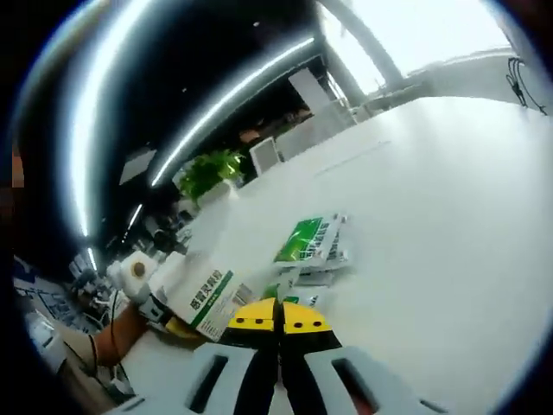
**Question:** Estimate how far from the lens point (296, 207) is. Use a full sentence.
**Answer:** The estimated depth of point (296, 207) from the camera is 357 millimeters.

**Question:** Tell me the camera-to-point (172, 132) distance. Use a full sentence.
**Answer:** From where the picture was taken, point (172, 132) is about 3009 millimeters away.

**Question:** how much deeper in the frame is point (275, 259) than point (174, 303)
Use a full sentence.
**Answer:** Measured from the camera, point (275, 259) sits behind point (174, 303) by 74 millimeters.

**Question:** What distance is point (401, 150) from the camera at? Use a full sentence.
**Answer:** Seen from the camera, point (401, 150) lies at a depth of 284 millimeters.

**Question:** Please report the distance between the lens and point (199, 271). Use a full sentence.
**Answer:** The z-distance from the camera to point (199, 271) is 148 millimeters.

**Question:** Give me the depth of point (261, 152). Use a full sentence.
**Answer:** Relative to the camera, point (261, 152) sits at a depth of 1744 millimeters.

